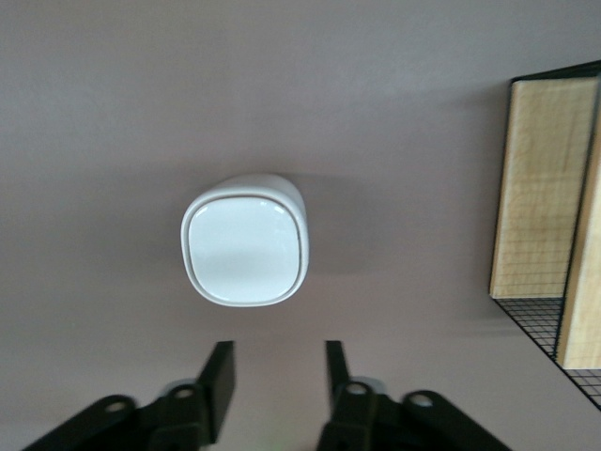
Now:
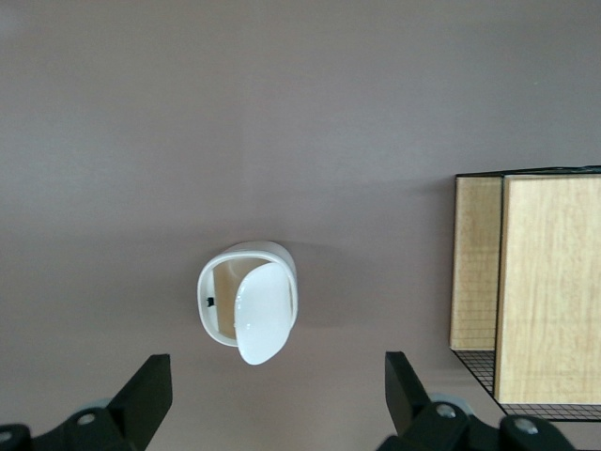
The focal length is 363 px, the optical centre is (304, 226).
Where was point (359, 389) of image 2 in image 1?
[380, 342]
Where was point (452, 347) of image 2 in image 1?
[492, 295]
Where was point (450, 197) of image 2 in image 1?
[502, 110]
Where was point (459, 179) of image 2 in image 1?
[517, 85]
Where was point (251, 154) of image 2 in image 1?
[241, 59]
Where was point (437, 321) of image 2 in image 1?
[475, 266]
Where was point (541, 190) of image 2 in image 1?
out of view
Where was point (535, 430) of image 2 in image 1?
on the gripper
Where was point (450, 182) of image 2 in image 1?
[502, 90]
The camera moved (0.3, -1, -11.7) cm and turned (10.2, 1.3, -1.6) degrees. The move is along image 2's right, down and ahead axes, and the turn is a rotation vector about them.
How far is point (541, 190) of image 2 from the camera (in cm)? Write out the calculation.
Match in image 1: out of view, so can't triangulate
Depth by eye ≈ 42.6 cm
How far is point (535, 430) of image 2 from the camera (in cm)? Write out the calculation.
Match in image 1: it moves with the camera, so can't triangulate
Depth by eye ≈ 8.5 cm
